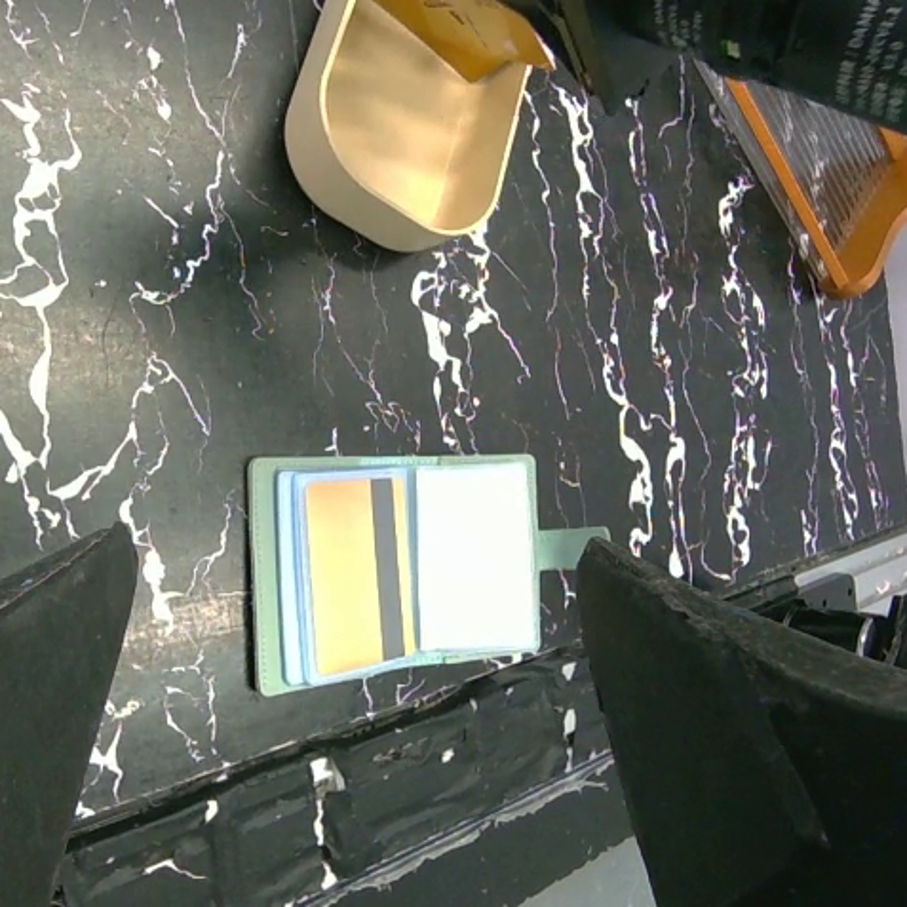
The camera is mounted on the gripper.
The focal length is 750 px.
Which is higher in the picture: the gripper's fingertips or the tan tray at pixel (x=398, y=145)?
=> The tan tray at pixel (x=398, y=145).
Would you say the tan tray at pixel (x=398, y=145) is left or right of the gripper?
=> Right.
